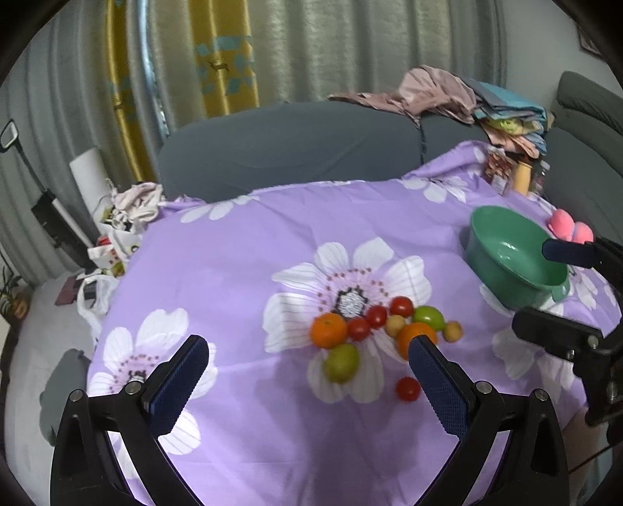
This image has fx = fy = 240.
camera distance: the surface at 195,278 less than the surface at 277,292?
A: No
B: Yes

A

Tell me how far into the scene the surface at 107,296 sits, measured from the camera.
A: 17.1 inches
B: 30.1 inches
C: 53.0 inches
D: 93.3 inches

A

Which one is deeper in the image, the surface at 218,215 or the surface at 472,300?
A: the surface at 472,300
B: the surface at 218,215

B

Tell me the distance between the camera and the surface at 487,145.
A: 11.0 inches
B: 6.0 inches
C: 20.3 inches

C

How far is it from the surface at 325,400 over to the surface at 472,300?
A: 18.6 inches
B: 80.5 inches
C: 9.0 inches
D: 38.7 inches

C

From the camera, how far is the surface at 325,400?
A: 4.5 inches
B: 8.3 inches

B

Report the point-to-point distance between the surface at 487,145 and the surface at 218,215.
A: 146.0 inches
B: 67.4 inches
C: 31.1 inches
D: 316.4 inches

C

